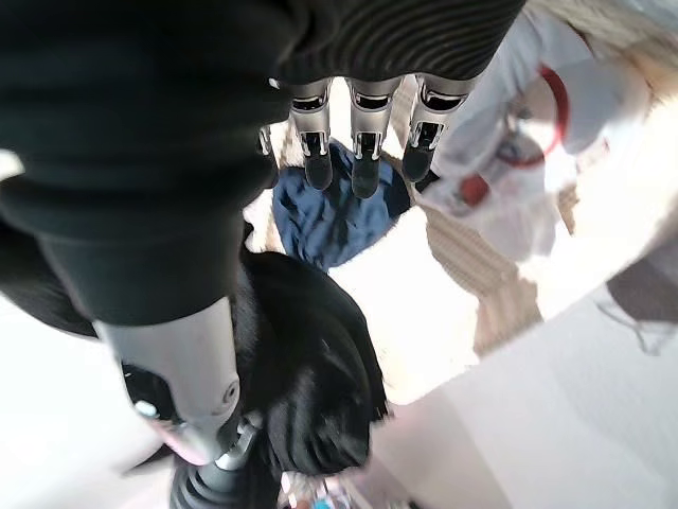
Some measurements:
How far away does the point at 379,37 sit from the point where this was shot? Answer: Close to 0.070 metres.
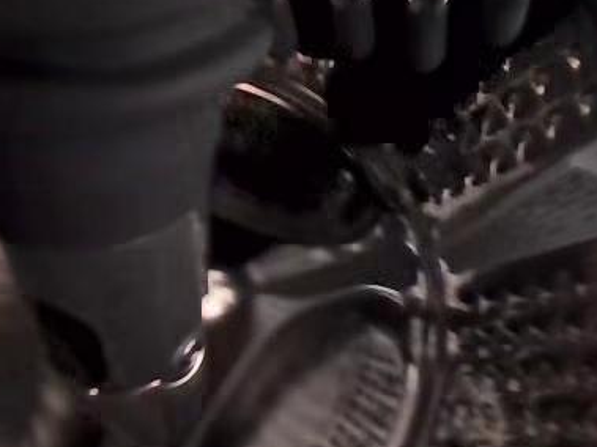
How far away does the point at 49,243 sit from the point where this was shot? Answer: Close to 0.071 metres.
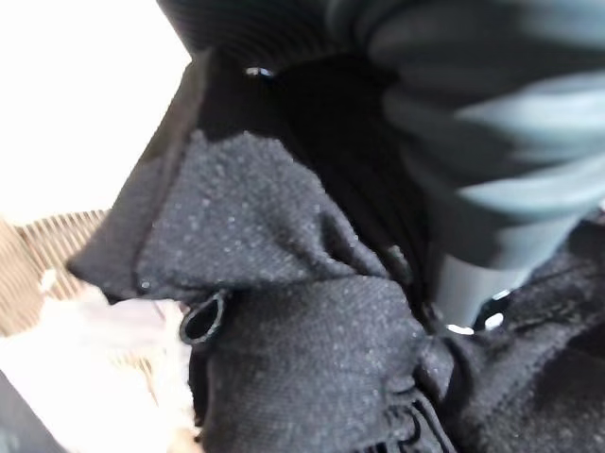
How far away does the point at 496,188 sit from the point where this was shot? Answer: Close to 0.064 metres.
